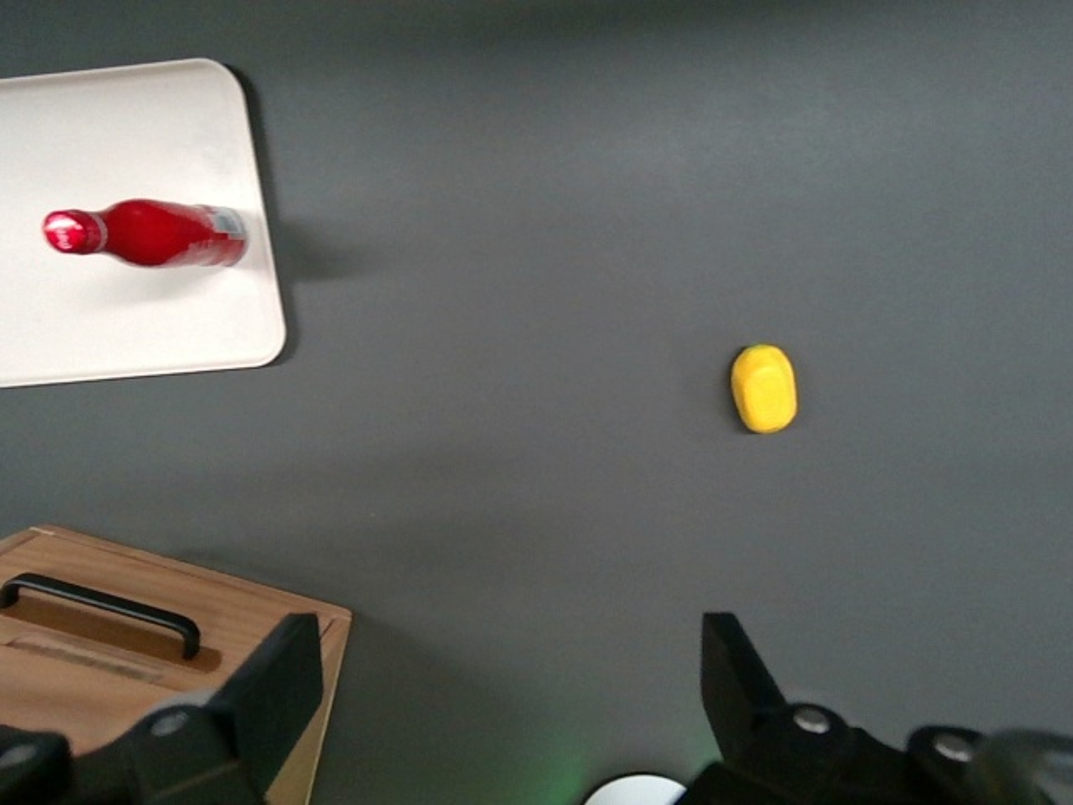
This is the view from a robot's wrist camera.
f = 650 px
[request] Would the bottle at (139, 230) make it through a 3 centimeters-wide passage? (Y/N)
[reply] N
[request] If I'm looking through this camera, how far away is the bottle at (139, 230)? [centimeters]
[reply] 44.6
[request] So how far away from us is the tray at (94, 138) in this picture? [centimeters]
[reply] 56.3
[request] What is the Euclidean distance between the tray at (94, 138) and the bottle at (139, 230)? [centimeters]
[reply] 19.9
